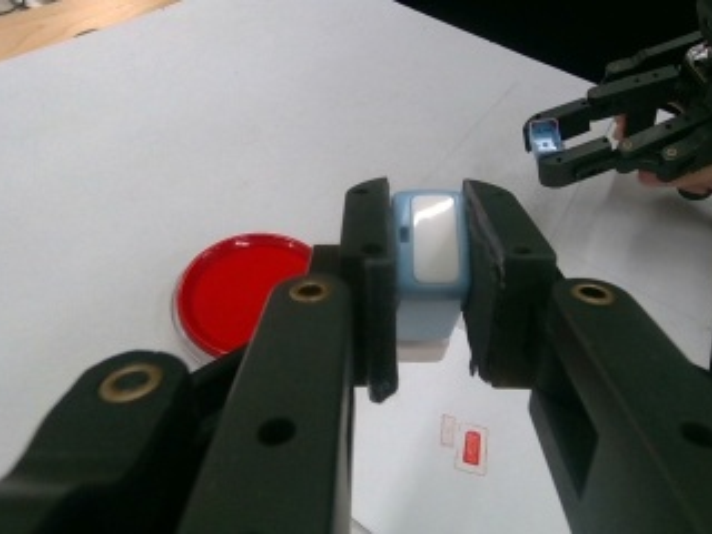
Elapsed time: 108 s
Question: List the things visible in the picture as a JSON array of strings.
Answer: ["black robot gripper", "light blue object with a white panel", "round red lid or dish", "white table surface", "second black gripper", "small blue item", "small red printed markings"]

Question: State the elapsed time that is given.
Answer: 108 seconds

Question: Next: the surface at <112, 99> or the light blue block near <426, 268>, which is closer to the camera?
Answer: The light blue block near <426, 268>, by the look of it.

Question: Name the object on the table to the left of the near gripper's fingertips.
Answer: It is a round, shiny red object that looks like a lid or shallow dish.

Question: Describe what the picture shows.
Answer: A black gripper holds a light blue and white object above a white surface with a round red item on it, while another gripper is visible at the upper right.

